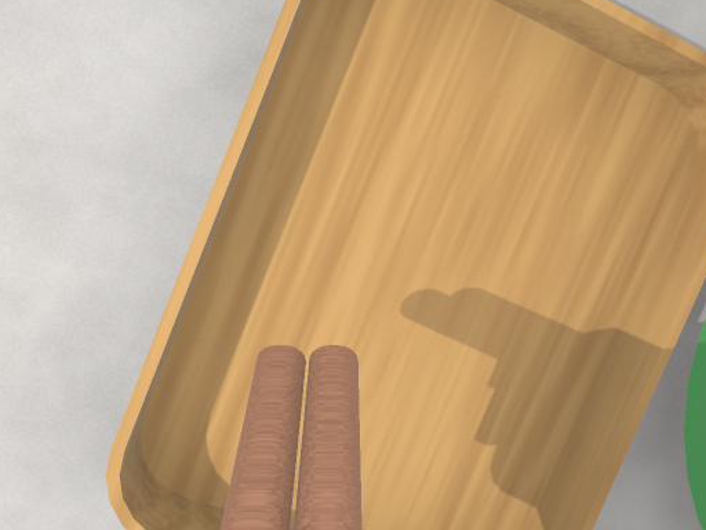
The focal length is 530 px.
the tray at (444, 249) forward separation from the fingertips along the approach axis (m)	0.060
the tray L-R distance from jaws (m; use signs: + is right)	0.044
gripper advance needed to reach the surface at (202, 434) (m)	0.023
the surface at (202, 434) height off gripper centerline, wrist view (m; positive means down)	0.056
axial distance tip to the surface at (508, 233) (m)	0.065
